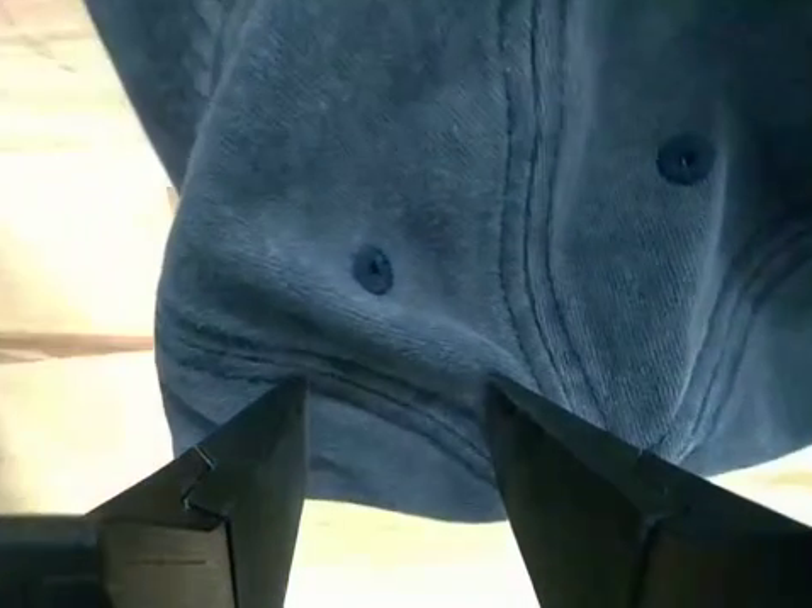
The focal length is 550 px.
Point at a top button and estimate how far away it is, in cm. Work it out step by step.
Pixel: (685, 158)
Endpoints: (658, 159), (712, 159)
Span in pixels = 712 - 658 = 54 px
Actual span ≈ 1.1 cm
Distance from the camera = focal length * actual span / span in pixels = 550 * 1.1 / 54 = 11.2 cm
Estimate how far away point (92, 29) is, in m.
0.123
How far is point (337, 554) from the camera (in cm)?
18.6
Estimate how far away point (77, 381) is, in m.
0.160
